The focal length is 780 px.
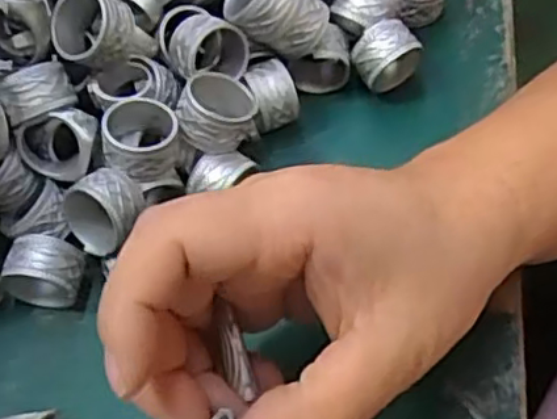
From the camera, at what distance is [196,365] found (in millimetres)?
222

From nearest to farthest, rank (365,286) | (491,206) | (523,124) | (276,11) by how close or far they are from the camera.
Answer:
(365,286)
(491,206)
(523,124)
(276,11)

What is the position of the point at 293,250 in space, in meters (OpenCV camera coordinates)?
(0.004, 0.010, 0.195)

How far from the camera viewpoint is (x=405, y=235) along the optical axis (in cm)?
20.8

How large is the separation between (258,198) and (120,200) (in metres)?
0.09

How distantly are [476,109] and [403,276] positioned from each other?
149 mm

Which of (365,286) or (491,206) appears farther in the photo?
(491,206)

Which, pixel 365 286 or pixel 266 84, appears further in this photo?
pixel 266 84

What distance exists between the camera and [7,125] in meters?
0.28

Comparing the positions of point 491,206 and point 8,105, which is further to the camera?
point 8,105

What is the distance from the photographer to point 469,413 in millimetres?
262

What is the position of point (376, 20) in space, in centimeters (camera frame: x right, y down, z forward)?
(4.0, -7.7, 31.8)

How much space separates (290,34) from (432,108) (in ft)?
0.23

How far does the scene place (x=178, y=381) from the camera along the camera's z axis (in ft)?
0.69

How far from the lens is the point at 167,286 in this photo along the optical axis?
7.31 inches

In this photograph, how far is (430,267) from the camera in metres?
0.21

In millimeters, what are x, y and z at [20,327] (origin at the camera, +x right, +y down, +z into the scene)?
(-96, 44, 288)

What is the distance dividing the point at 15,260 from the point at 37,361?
3.8cm

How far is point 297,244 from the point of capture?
195 millimetres

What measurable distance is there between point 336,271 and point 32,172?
0.474ft

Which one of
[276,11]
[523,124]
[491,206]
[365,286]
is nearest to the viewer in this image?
[365,286]

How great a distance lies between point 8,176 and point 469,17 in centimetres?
21.2

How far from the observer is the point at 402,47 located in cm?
31.6
